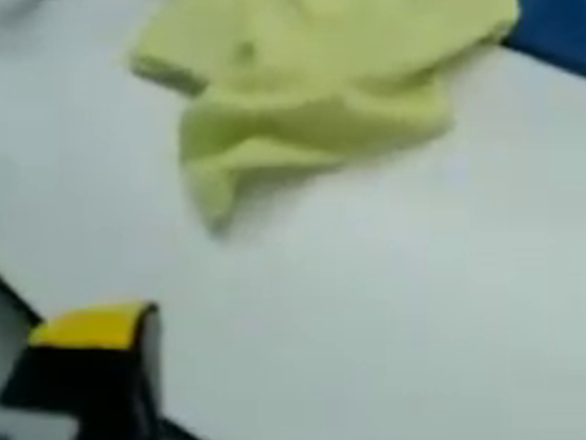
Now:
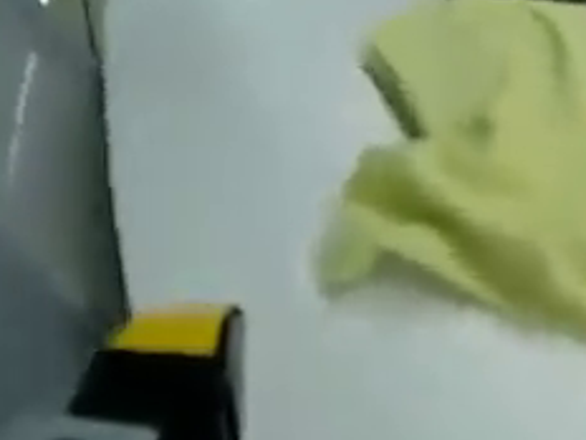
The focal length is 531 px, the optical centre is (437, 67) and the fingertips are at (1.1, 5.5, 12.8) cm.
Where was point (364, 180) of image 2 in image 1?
[190, 138]
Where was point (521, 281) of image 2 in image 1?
[342, 130]
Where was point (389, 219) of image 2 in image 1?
[222, 150]
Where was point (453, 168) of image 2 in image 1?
[243, 86]
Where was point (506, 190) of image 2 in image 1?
[291, 78]
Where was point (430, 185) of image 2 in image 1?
[237, 107]
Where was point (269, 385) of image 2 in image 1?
[193, 337]
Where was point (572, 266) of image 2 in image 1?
[369, 95]
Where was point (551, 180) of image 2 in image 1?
[318, 55]
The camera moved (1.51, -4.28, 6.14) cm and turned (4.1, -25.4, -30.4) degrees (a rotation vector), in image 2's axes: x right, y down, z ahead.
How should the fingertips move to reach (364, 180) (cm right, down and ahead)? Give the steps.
In image 1: (190, 138)
Lens distortion: too large to triangulate
Depth ≈ 28.1 cm
Right of the camera = (x − centre x) × depth / focal length = (364 − 437) × 28.1 / 531 = -3.9 cm
Down from the camera = (y − centre y) × depth / focal length = (180 − 67) × 28.1 / 531 = 6.0 cm
From the fingertips = (right, down, depth) − fingertips = (-3.9, 6.0, 28.1) − (1.1, 5.5, 12.8) = (-5.0, 0.5, 15.3) cm
Is that point where the fingertips would close? no
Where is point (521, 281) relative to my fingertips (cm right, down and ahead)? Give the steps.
In image 1: (342, 130)
Lens distortion: too large to triangulate
Depth ≈ 23.5 cm
Right of the camera ≈ 4.0 cm
Down from the camera ≈ 10.1 cm
From the fingertips = (right, down, depth) − fingertips = (4.0, 10.1, 23.5) − (1.1, 5.5, 12.8) = (2.9, 4.6, 10.7) cm
Is that point where the fingertips would close? no
